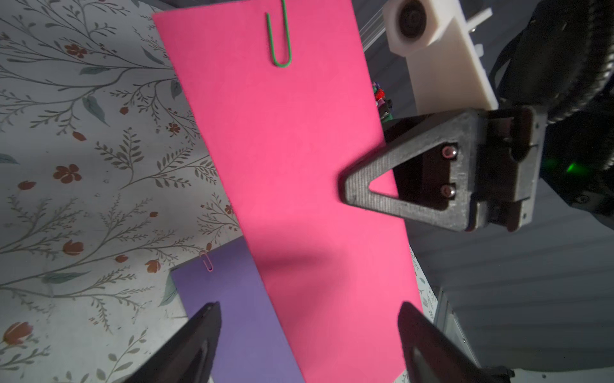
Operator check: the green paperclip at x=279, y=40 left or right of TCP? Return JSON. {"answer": "left"}
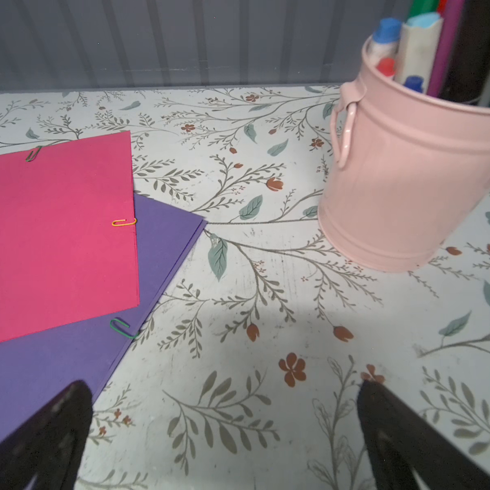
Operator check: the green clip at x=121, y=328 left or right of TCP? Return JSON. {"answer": "left"}
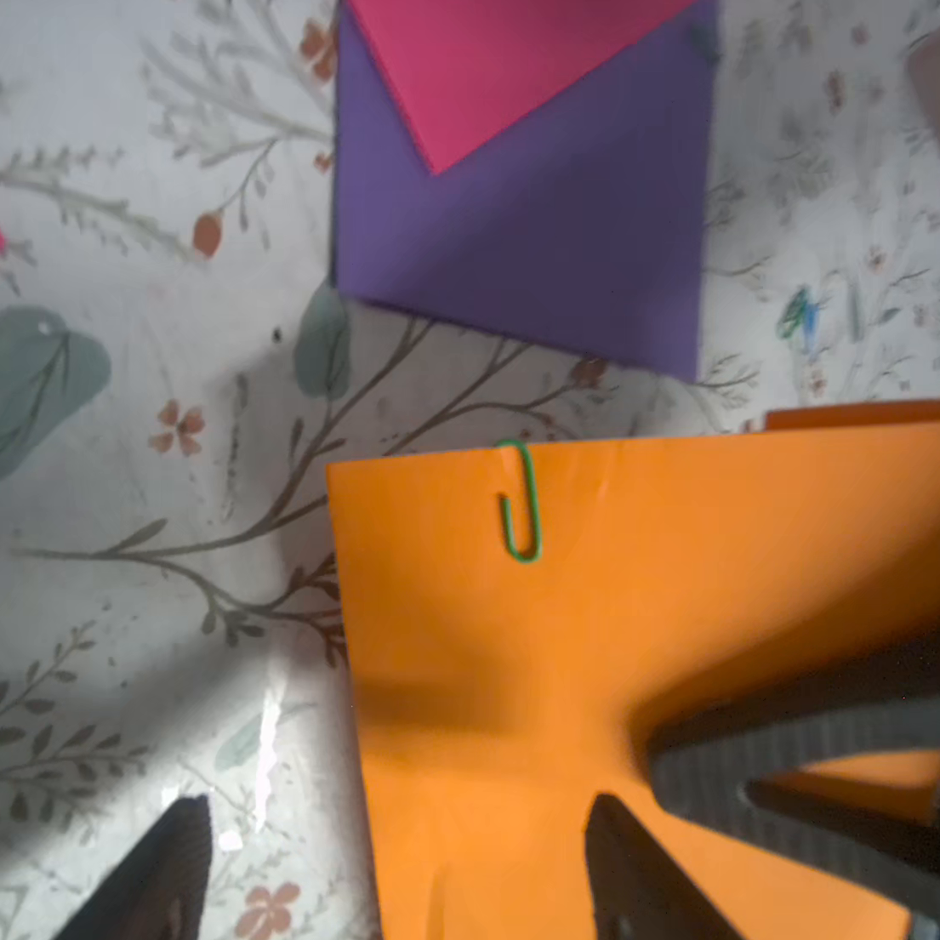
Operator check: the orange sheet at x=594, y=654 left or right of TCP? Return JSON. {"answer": "right"}
